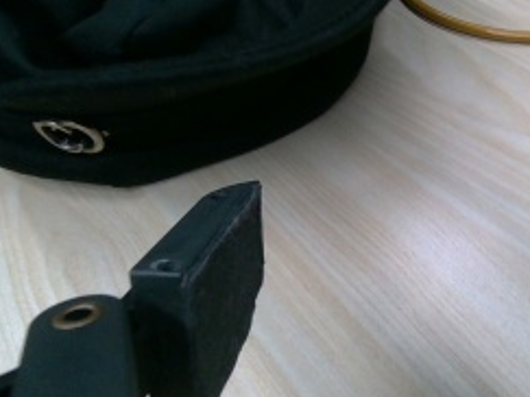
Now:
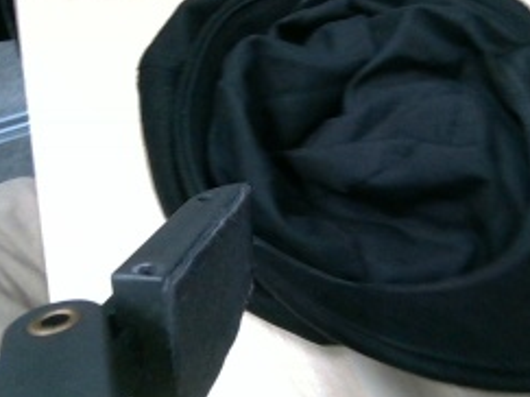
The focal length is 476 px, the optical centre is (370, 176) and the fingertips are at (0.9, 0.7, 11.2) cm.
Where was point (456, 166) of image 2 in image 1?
out of view
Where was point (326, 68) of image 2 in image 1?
out of view
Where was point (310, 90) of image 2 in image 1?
out of view
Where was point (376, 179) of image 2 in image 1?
[140, 28]
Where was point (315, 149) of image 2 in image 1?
[86, 22]
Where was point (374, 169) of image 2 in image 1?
[136, 19]
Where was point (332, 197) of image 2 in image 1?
[113, 64]
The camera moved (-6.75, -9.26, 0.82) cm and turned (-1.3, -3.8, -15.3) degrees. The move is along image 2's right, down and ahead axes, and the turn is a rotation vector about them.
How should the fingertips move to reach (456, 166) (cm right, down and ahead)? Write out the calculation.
In image 1: out of view, so can't triangulate
Estimated depth ≈ 19.8 cm
Right of the camera = (x - centre x) × depth / focal length = (456 - 370) × 19.8 / 476 = 3.6 cm
Down from the camera = (y - centre y) × depth / focal length = (166 - 176) × 19.8 / 476 = -0.4 cm
Offset = (right, down, depth) - fingertips = (3.6, -0.4, 19.8) - (0.9, 0.7, 11.2) = (2.7, -1.1, 8.6) cm
Would closing now pinch that exact spot? no
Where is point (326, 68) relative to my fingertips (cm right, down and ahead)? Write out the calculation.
In image 1: out of view, so can't triangulate
Estimated depth ≈ 22.8 cm
Right of the camera = (x - centre x) × depth / focal length = (326 - 370) × 22.8 / 476 = -2.1 cm
Down from the camera = (y - centre y) × depth / focal length = (68 - 176) × 22.8 / 476 = -5.2 cm
Offset = (right, down, depth) - fingertips = (-2.1, -5.2, 22.8) - (0.9, 0.7, 11.2) = (-3.0, -5.9, 11.6) cm
Would closing now pinch that exact spot? no
